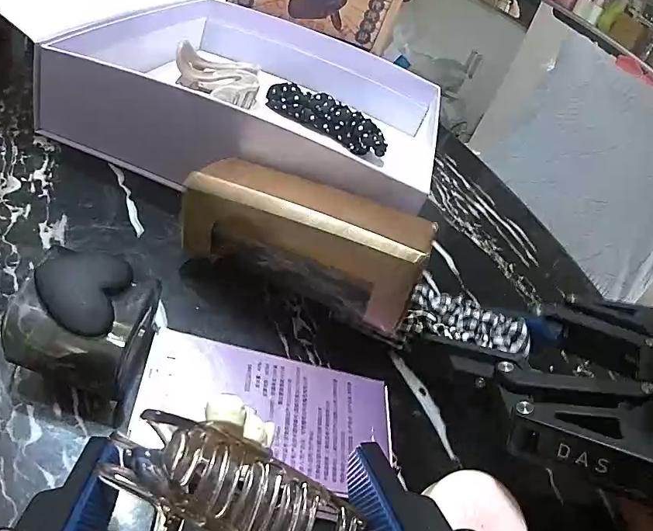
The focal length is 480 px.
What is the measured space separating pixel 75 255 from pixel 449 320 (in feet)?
0.49

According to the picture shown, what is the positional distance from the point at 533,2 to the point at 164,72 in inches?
96.02

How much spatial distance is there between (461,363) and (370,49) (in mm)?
319

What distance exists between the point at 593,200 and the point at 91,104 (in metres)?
0.81

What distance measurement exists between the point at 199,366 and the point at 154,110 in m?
0.13

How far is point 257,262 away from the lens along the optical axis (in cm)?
17.9

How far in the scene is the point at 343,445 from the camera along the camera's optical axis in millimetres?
143

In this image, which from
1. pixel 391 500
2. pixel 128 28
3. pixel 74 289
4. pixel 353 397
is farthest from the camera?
pixel 128 28

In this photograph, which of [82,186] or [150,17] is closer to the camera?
[82,186]

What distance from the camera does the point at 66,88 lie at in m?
0.21

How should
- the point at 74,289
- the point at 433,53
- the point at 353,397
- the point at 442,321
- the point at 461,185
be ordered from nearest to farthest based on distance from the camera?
the point at 74,289 < the point at 353,397 < the point at 442,321 < the point at 461,185 < the point at 433,53

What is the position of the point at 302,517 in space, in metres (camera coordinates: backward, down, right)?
(-0.091, 0.053, -0.003)

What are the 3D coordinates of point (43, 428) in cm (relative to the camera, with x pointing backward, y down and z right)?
(-12.2, 4.9, -8.6)

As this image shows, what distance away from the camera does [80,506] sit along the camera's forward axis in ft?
0.24

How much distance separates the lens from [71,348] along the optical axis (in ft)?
0.39

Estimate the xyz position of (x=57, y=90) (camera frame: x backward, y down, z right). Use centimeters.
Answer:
(-21.0, -9.7, -13.4)

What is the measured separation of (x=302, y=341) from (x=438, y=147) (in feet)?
0.92

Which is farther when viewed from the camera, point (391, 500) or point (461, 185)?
point (461, 185)

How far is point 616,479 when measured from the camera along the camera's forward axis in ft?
0.40

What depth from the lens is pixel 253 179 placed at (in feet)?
0.59

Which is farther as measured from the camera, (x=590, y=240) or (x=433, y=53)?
(x=433, y=53)

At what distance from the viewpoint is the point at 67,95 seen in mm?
210

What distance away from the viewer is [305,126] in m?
0.33
